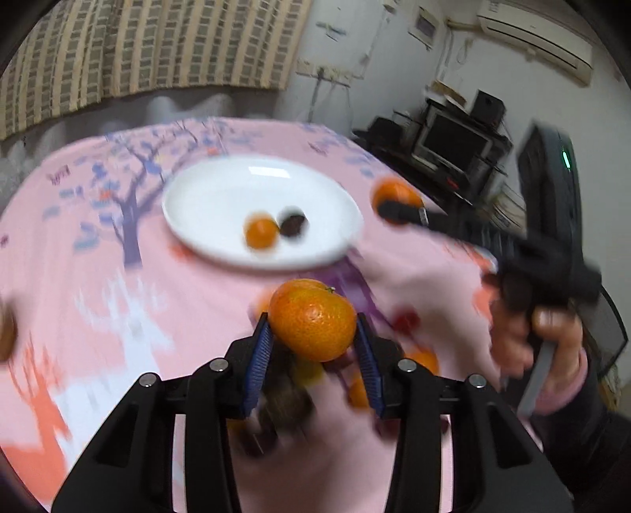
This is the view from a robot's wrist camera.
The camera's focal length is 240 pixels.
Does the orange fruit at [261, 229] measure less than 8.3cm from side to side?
Yes.

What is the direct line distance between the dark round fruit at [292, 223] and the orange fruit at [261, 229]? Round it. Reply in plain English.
About 4cm.

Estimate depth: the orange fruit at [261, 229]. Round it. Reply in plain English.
24cm.

